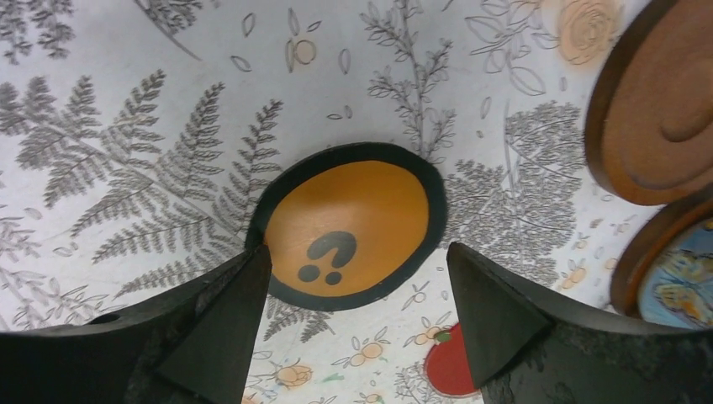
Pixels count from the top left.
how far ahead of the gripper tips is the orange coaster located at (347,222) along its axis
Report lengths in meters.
0.014
